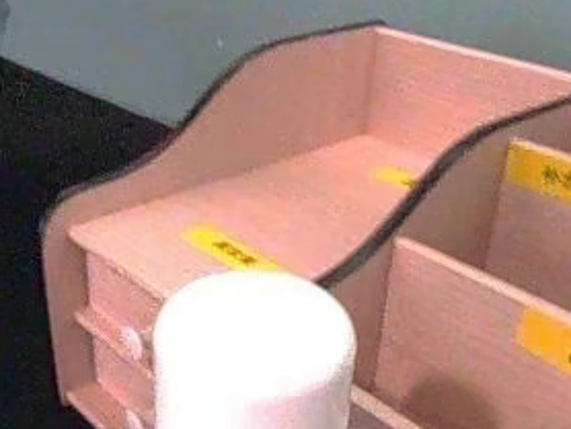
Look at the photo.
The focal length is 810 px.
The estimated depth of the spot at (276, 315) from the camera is 129 millimeters.
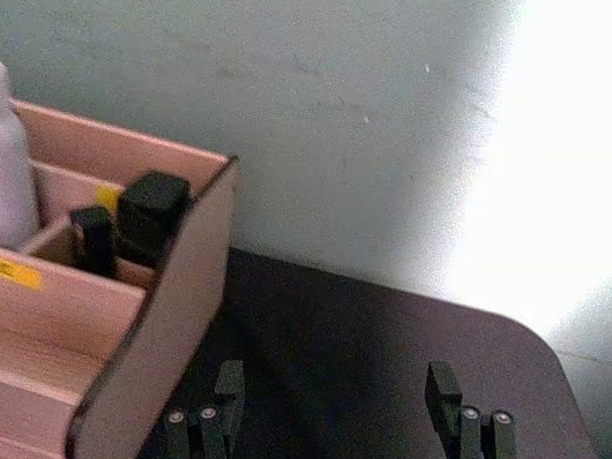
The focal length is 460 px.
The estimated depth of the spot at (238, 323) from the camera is 368 millimeters.
